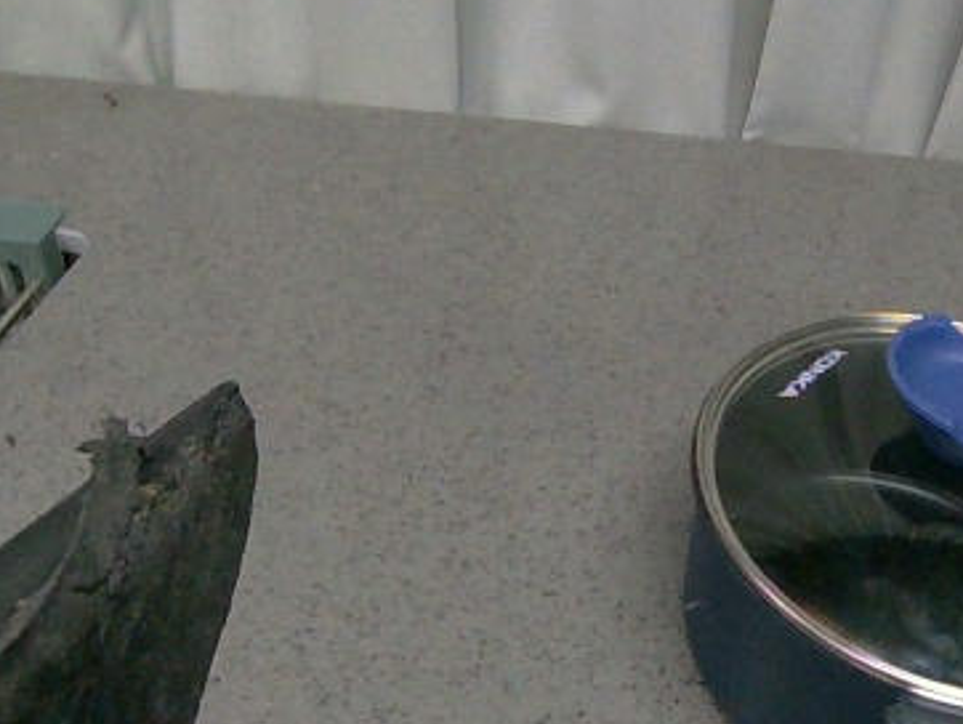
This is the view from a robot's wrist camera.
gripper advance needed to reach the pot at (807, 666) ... 13 cm
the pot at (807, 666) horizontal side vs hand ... right
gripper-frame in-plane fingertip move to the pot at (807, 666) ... right: 5 cm / down: 20 cm
